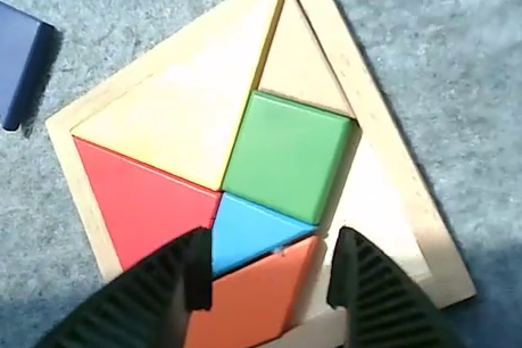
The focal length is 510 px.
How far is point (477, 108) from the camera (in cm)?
15.7
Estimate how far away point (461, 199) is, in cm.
15.9
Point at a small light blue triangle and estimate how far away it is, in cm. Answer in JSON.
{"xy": [251, 231], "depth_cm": 17.4}
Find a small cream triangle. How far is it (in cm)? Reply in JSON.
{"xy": [300, 63], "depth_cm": 17.0}
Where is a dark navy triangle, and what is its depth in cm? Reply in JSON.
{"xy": [9, 50], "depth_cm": 21.6}
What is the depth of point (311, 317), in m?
0.17
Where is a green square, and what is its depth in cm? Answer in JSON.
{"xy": [286, 156], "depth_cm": 17.0}
